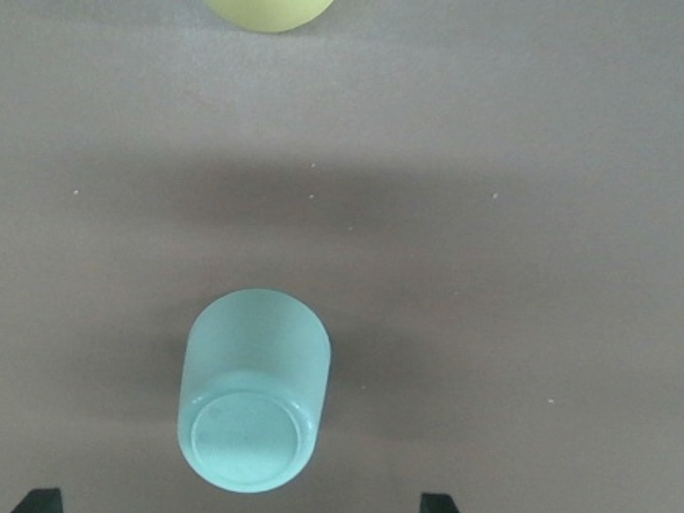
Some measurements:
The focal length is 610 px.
Please report the up or down distance, in the wrist camera image, between the gripper's pointing line and the green cup at [251, 393]. I need it in mm.
9 millimeters up

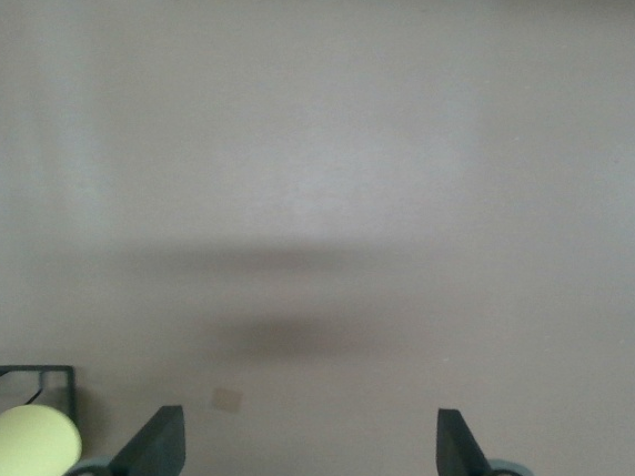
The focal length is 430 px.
Please report the up or down distance, in the wrist camera image, between the gripper's pointing line and the yellow cup at [29, 449].
[a] 116 millimeters up [b] 116 millimeters down
[b]

